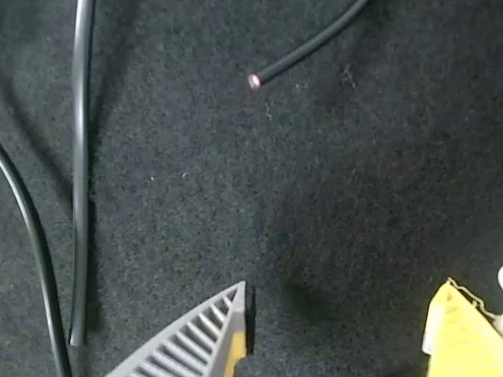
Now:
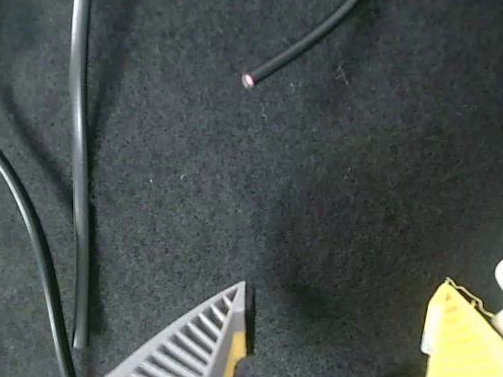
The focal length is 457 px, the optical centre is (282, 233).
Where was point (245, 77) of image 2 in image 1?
[252, 77]
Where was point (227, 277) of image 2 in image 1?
[227, 276]
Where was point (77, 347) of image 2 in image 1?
[74, 344]
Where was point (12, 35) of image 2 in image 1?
[14, 28]
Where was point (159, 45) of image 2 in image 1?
[164, 41]
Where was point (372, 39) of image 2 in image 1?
[380, 41]
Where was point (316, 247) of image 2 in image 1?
[319, 249]
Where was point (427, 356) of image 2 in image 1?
[428, 356]
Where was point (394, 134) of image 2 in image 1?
[400, 137]
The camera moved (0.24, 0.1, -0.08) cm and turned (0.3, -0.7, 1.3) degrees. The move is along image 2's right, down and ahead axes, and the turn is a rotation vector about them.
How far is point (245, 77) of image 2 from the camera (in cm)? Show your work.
In image 1: (252, 77)
Lens distortion: small
Corrected for the turn = (252, 77) rotated by (-0.3, 0.7, -1.3) degrees = (254, 80)
Parallax in x = 254 - 245 = 9 px, too small to triangulate
Depth by eye ~ 13.8 cm
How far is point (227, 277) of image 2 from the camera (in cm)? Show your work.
In image 1: (227, 276)
Lens distortion: small
Corrected for the turn = (227, 276) rotated by (-0.3, 0.7, -1.3) degrees = (234, 280)
Parallax in x = 234 - 227 = 7 px, too small to triangulate
Depth by eye ~ 14.6 cm
